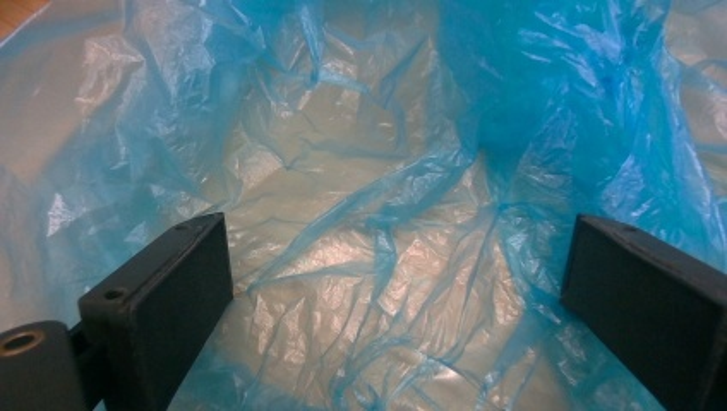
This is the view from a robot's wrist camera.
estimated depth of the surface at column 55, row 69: 5.6 inches
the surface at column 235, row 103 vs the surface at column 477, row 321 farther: The surface at column 235, row 103
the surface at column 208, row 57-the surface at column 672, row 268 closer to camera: The surface at column 672, row 268
